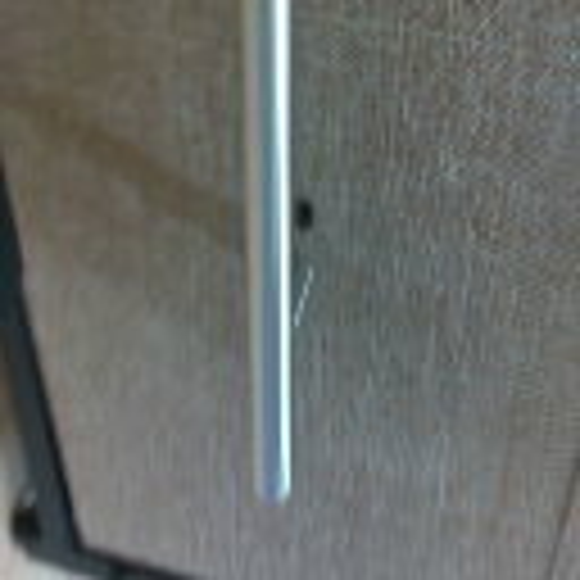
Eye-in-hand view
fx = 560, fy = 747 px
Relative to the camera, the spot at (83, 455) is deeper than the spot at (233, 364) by 3 centimeters.
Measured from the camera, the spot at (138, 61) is 15 centimeters away.
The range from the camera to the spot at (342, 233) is 16 centimeters.
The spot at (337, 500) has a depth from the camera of 19 centimeters.
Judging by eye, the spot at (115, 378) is 19 centimeters from the camera.
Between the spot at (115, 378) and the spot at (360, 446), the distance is 9 centimeters.
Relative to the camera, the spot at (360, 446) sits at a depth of 18 centimeters.
